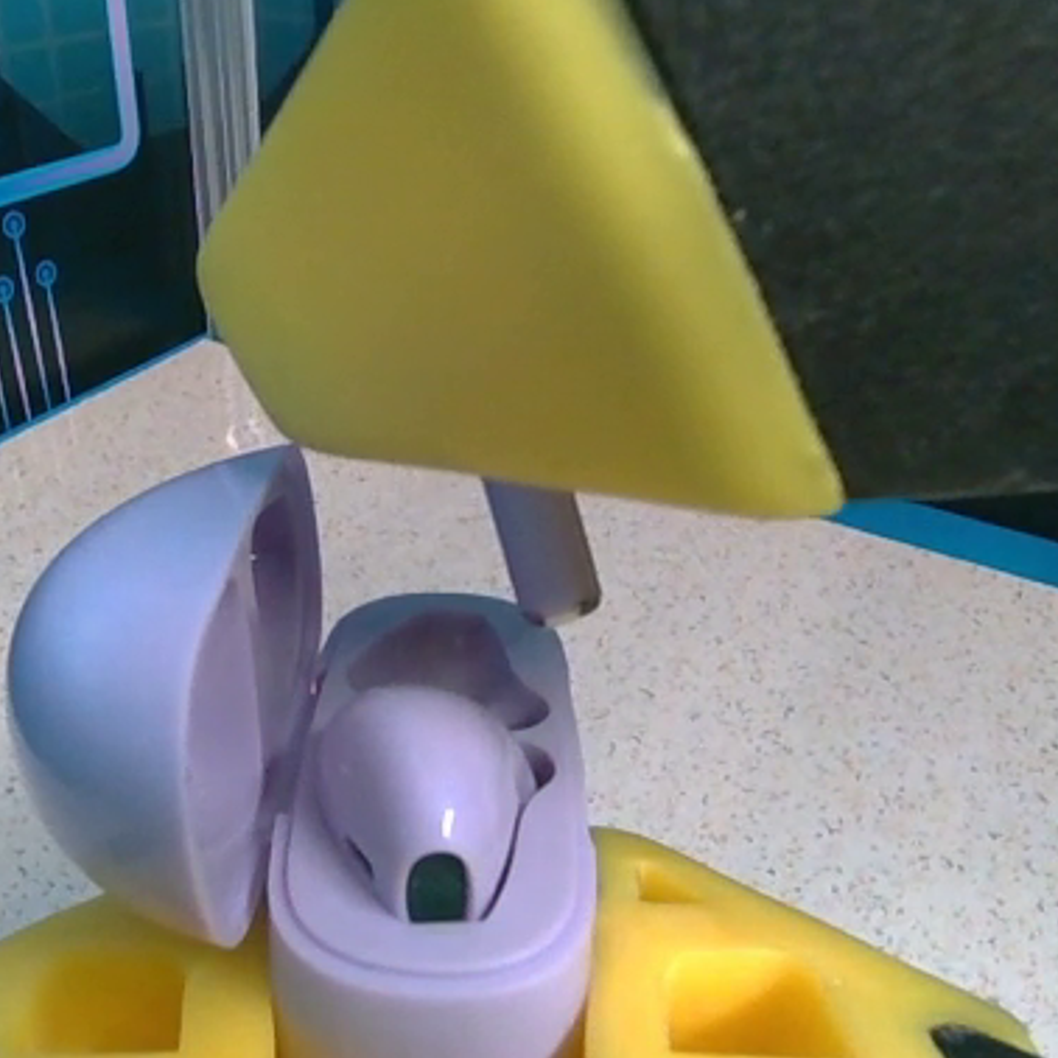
Q1. is the earbud near (426, 782) left or right of the lilac charging case near (177, 692) in this picture?
A1. Right

Q2. If the gripper fingers can only open to 3 centimeters, is the earbud near (426, 782) narrow enough to fit between them?
A2. Yes

